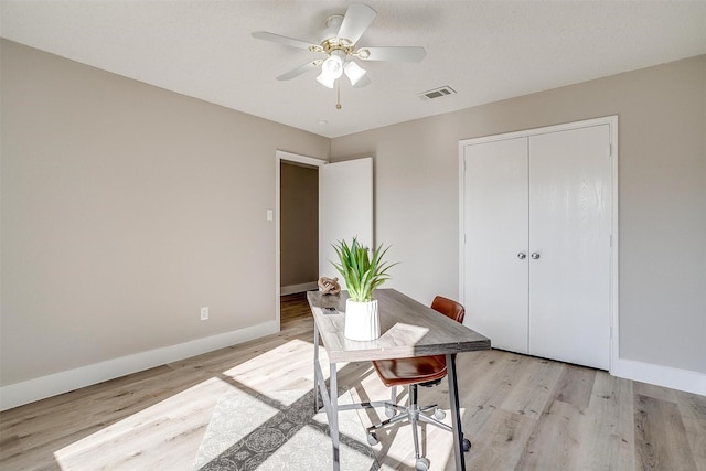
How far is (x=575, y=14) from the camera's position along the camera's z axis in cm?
204

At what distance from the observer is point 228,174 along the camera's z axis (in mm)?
3625

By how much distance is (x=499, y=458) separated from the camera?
71.2 inches

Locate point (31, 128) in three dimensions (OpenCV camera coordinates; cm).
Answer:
(-228, -76, 241)

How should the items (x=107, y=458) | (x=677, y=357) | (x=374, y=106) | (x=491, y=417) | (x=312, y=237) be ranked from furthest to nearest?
(x=312, y=237) → (x=374, y=106) → (x=677, y=357) → (x=491, y=417) → (x=107, y=458)

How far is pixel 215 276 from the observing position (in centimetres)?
353

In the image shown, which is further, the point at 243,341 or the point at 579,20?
the point at 243,341

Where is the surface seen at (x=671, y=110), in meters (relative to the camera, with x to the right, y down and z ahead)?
(2.46, -0.96, 2.63)

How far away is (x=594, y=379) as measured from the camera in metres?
2.75

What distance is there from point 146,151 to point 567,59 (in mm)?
3528

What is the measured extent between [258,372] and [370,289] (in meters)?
1.92

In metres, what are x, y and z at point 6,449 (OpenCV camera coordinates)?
(-1.95, 1.20, 1.91)

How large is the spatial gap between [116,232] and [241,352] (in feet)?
5.17

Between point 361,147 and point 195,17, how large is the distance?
268 centimetres

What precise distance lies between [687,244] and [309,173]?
5442 millimetres

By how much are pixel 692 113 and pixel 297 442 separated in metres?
3.61

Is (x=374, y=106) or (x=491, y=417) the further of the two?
(x=374, y=106)

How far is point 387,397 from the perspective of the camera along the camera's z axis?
246 cm

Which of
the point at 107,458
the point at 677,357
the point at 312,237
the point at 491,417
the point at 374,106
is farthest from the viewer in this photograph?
the point at 312,237

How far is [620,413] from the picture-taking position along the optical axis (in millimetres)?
2256

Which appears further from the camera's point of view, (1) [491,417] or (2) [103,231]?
(2) [103,231]

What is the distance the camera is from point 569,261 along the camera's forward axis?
3055 mm

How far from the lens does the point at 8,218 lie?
2.31 metres
